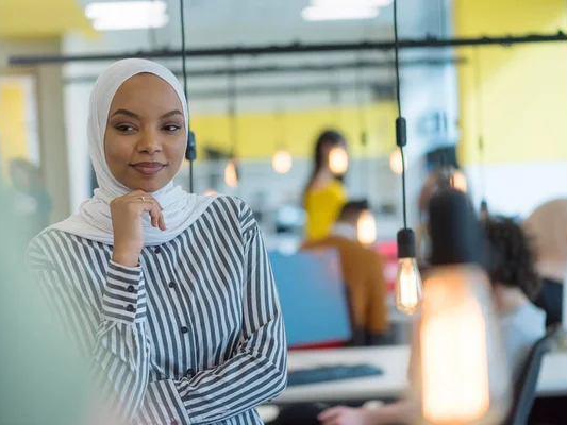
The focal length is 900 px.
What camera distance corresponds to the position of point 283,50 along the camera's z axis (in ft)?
11.7

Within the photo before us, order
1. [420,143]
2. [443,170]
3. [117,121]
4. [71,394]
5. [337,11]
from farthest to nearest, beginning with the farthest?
[420,143] → [337,11] → [443,170] → [117,121] → [71,394]

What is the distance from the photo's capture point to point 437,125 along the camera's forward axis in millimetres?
9091

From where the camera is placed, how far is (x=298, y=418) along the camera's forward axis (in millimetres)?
3381

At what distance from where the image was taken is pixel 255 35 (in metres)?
12.1

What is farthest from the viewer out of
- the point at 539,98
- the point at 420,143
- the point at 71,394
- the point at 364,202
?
the point at 420,143

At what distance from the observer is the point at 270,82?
15.5 m

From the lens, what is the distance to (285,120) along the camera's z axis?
1769 cm

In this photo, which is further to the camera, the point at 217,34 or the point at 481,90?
the point at 217,34

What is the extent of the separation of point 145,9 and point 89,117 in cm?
773

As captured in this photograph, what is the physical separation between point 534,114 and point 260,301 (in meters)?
7.68

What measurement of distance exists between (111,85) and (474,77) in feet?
27.3

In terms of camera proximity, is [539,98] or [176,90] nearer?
[176,90]

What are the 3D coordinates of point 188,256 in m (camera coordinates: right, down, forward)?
(-0.16, 0.08, 1.55)

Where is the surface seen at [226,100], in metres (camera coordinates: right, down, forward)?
(-1.07, -2.09, 16.83)

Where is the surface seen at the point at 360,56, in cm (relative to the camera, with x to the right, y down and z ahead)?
(101, -206, 1194)

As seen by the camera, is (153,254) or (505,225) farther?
(505,225)

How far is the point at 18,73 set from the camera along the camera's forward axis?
394 inches

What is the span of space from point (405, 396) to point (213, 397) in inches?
69.7

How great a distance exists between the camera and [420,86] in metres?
13.8

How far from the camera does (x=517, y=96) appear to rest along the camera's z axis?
8851mm

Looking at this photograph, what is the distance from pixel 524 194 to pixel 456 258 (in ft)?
22.4

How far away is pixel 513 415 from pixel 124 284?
1.52m
